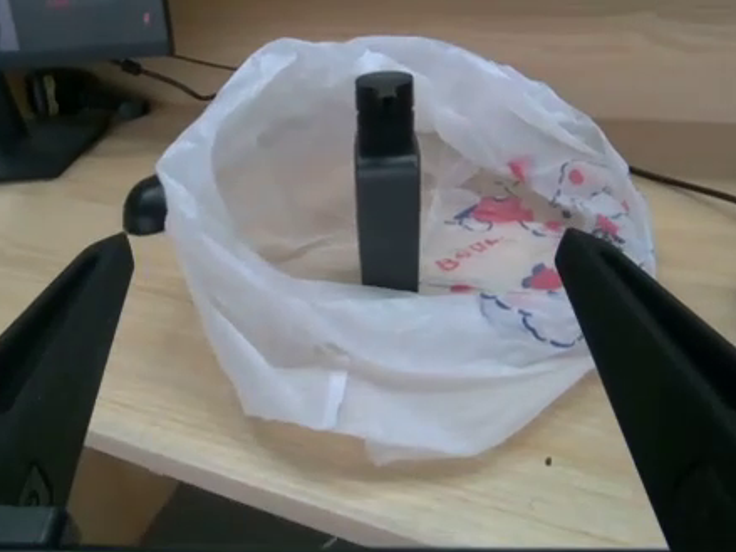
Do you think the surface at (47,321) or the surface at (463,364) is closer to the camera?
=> the surface at (47,321)
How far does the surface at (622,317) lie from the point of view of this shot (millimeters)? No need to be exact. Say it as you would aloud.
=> one hundred one millimetres
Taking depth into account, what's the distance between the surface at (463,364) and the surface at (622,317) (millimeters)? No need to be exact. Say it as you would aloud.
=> one hundred eighty-one millimetres
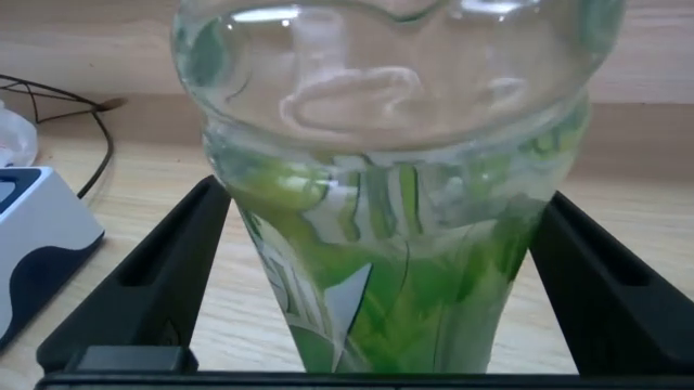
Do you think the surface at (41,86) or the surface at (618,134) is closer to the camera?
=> the surface at (618,134)
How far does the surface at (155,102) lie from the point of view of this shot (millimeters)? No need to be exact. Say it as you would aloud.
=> five hundred seven millimetres
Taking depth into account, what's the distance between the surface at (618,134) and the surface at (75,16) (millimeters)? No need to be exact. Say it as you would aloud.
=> six hundred fifty-eight millimetres
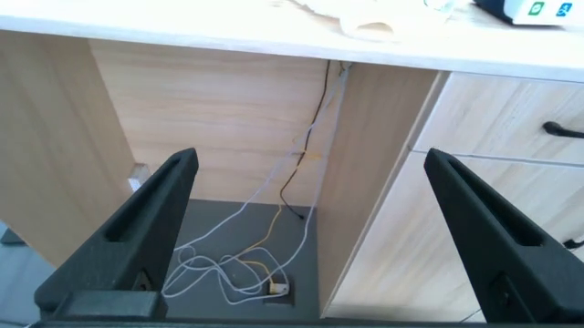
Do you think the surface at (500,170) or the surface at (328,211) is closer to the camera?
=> the surface at (500,170)
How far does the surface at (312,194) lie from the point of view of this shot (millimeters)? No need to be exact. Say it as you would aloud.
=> one thousand three hundred two millimetres
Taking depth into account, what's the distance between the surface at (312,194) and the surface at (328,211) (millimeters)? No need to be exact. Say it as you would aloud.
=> two hundred forty-five millimetres
